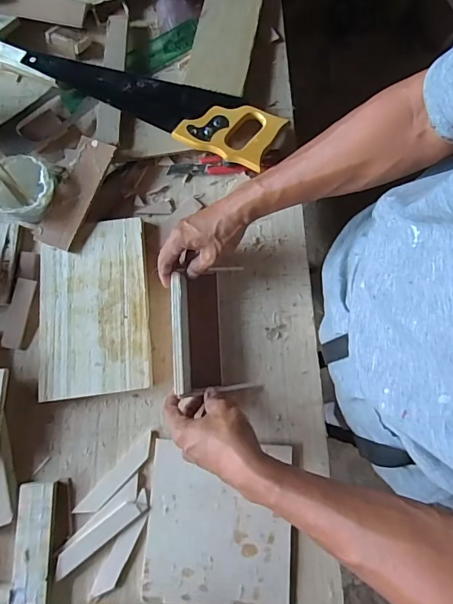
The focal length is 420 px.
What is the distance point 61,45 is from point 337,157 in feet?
1.750

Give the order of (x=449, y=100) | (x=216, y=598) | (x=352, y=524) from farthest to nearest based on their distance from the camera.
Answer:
(x=216, y=598) → (x=352, y=524) → (x=449, y=100)

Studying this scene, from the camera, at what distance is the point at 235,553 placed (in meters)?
0.561

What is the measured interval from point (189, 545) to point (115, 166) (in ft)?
1.689

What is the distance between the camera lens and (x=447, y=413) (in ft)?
0.911

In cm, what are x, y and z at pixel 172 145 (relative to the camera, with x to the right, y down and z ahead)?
(-8.0, -24.3, 61.6)

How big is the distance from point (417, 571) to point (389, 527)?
0.032 metres

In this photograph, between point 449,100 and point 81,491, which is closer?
point 449,100

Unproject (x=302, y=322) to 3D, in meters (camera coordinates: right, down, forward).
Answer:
(0.107, 0.022, 0.589)

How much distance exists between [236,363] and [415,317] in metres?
0.318

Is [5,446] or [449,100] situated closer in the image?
[449,100]

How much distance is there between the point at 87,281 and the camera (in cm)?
60.0

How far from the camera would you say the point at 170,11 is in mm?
640

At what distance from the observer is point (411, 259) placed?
1.093ft

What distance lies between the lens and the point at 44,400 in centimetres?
58.8

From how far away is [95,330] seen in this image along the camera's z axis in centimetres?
59.3

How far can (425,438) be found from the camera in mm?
291

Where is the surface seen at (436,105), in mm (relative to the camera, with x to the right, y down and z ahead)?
(173, -163, 315)

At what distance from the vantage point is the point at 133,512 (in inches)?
22.68

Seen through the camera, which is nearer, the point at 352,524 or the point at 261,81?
the point at 352,524

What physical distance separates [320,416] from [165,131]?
1.497 feet

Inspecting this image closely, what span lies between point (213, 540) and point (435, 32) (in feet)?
5.878

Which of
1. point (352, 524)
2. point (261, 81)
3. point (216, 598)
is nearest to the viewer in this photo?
point (352, 524)
